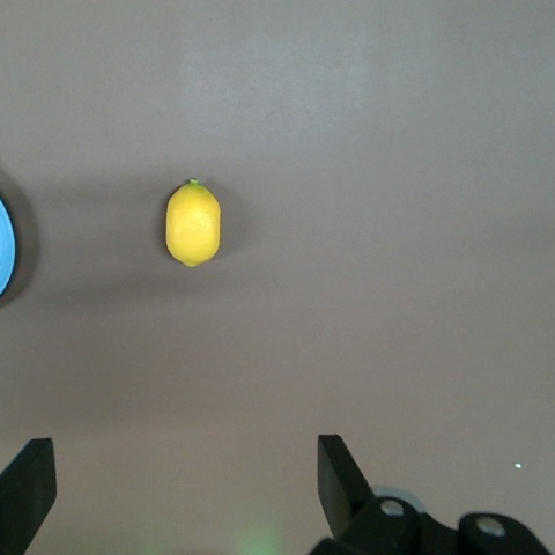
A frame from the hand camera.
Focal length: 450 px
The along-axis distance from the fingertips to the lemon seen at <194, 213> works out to 30.1 centimeters.
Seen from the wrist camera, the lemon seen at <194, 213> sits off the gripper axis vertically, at 9.2 centimeters up.
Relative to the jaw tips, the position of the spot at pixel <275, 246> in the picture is higher.
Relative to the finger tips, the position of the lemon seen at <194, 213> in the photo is higher.
